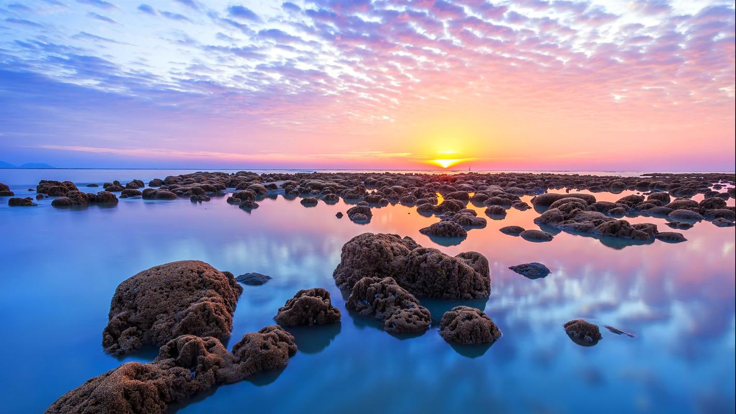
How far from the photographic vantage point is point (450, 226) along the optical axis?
13773 mm

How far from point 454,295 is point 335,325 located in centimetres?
277

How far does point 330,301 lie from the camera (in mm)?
7082

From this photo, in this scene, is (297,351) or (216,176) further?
(216,176)

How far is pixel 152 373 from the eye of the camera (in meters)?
4.09

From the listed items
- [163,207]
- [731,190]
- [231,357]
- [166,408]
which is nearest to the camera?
[166,408]

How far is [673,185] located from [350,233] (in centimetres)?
4232

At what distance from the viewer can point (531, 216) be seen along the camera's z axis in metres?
19.1

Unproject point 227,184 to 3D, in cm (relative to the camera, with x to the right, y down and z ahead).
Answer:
(-1833, -294, 4250)

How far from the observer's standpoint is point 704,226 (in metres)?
15.7

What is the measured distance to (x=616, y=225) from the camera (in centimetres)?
1363

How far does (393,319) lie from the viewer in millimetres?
5953

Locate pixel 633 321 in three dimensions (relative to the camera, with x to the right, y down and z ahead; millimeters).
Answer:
(5129, 2207, 6301)

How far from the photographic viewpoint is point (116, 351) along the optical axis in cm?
516

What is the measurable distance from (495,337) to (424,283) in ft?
6.71

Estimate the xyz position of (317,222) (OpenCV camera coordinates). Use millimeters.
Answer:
(-2721, 815, 17391)

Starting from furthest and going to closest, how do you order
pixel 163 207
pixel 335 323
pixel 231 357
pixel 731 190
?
pixel 731 190, pixel 163 207, pixel 335 323, pixel 231 357

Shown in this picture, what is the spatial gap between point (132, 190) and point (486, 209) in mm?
31875

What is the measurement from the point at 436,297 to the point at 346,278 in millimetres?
2210

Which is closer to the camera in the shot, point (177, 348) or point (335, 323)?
point (177, 348)

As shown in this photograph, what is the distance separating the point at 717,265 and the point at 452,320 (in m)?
9.97

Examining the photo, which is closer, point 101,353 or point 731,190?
point 101,353

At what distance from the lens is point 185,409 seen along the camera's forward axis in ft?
13.1
